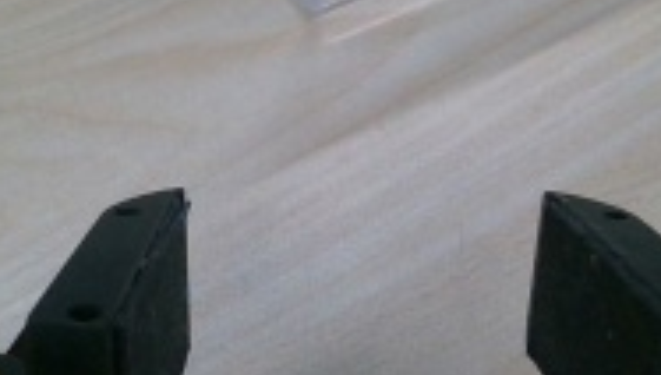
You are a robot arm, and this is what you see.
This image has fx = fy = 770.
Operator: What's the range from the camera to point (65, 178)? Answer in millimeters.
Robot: 149 mm
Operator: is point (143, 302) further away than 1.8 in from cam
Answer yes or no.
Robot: Yes
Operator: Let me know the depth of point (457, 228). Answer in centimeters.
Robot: 14.6 cm
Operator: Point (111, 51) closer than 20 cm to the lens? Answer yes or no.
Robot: Yes
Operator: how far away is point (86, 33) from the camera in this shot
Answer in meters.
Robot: 0.169 m
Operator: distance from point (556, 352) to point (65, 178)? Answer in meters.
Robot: 0.098 m
